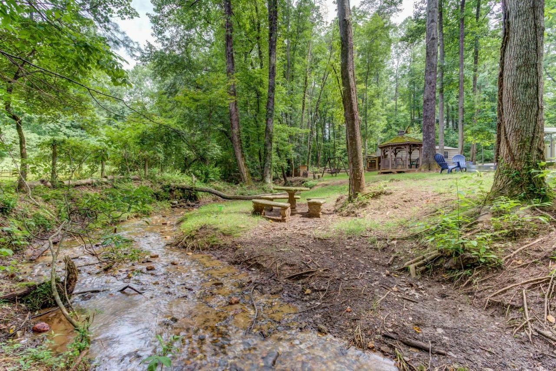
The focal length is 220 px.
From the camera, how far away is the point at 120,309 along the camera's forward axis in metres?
2.74

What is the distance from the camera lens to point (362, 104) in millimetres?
21547

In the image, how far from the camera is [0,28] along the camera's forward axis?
2971 mm

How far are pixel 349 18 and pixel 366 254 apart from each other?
6161mm

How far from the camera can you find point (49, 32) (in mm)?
2365

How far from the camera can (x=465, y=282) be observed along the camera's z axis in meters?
2.42

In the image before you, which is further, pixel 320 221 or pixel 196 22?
pixel 196 22

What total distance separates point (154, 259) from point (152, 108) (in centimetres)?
1438

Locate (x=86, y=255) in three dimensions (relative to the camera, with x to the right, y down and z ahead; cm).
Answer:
(-385, 141, 443)

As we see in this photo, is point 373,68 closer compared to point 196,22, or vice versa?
point 196,22

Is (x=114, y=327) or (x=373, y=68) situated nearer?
(x=114, y=327)

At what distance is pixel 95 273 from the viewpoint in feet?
12.1

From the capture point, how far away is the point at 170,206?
923 centimetres

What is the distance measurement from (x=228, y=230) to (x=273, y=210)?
2.50 metres

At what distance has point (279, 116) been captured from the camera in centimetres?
1529

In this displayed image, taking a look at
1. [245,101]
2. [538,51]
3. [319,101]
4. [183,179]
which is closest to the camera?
[538,51]

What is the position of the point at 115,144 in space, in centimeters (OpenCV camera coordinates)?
(-236, -60, 320)

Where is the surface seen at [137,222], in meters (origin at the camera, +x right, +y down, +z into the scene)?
(-4.45, 1.17, 6.96)

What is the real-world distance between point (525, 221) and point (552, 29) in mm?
24998

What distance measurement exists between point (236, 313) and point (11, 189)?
422cm

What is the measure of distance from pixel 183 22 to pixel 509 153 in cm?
1645

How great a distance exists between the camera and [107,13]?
7.94 metres

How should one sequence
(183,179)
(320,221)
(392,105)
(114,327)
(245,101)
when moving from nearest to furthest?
(114,327) → (320,221) → (183,179) → (245,101) → (392,105)
